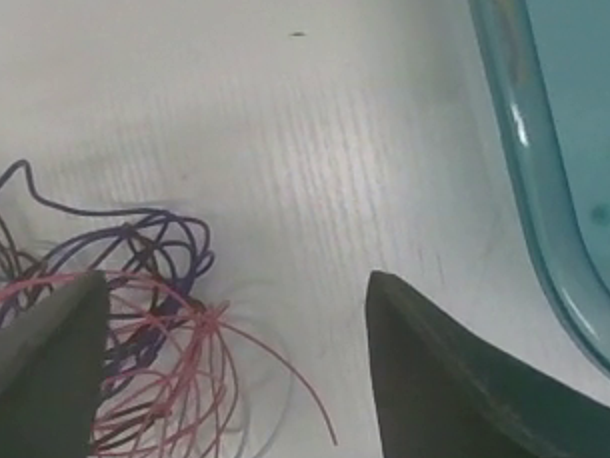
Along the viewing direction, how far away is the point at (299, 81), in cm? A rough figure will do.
Approx. 30 cm

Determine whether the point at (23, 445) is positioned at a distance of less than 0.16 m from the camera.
Yes

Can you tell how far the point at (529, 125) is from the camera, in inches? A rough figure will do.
Approx. 9 in

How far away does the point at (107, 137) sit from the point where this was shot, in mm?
Approx. 297 mm

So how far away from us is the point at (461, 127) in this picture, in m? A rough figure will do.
Approx. 0.31 m

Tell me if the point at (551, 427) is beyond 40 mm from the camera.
Yes

